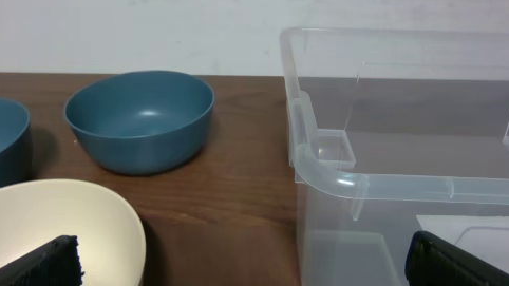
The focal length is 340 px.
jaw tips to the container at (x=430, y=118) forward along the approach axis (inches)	13
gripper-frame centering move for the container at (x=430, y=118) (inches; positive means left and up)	-9, -4
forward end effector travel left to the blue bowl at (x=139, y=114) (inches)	14
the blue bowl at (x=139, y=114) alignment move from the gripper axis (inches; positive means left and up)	5, -4
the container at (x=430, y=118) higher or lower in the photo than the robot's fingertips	higher
